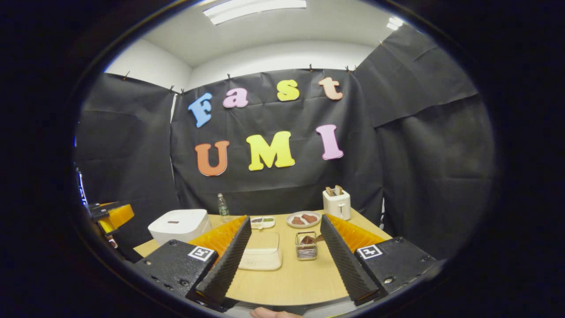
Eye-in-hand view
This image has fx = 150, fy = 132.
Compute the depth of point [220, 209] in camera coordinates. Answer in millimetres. 789
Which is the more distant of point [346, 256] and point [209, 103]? point [209, 103]
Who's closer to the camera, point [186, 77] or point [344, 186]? point [344, 186]
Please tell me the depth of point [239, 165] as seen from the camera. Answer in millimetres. 1065
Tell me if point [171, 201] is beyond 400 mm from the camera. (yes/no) yes
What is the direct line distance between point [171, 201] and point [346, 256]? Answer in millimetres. 1281
